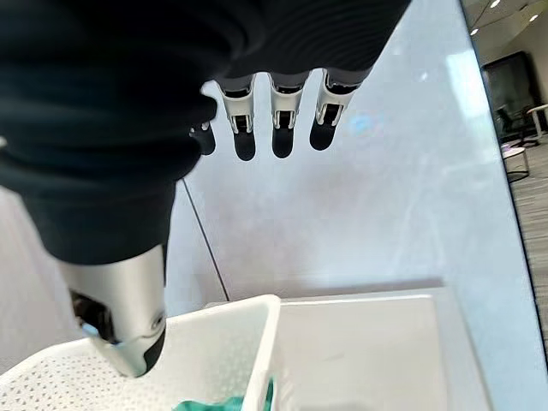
Operator: closest to cam between the spot at pixel <333, 286> and the spot at pixel <253, 285>?
A: the spot at pixel <253, 285>
B: the spot at pixel <333, 286>
Robot: B
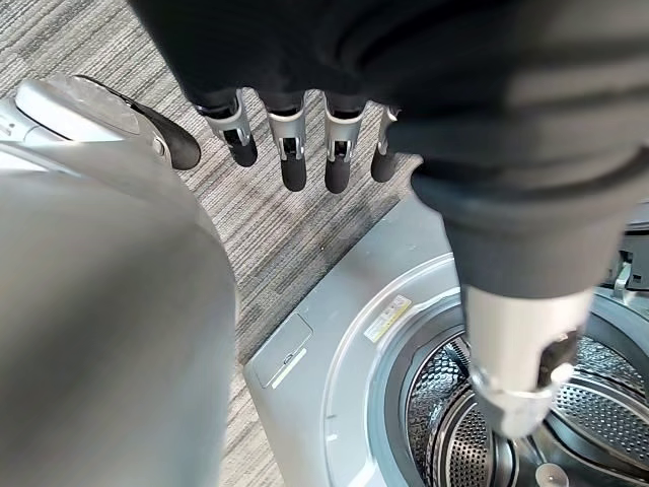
Operator: closest to cam between the spot at pixel <39, 52> and the spot at pixel <210, 470>?
A: the spot at pixel <210, 470>
B: the spot at pixel <39, 52>
Robot: A
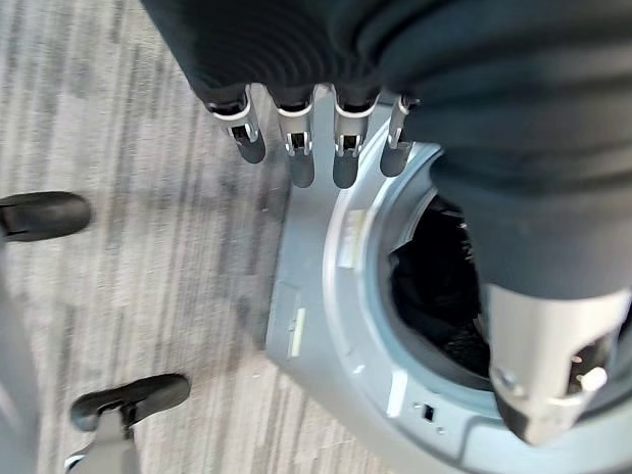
Operator: closest to cam between the spot at pixel <206, 323> and the spot at pixel <401, 405>?
A: the spot at pixel <401, 405>
B: the spot at pixel <206, 323>
Robot: A
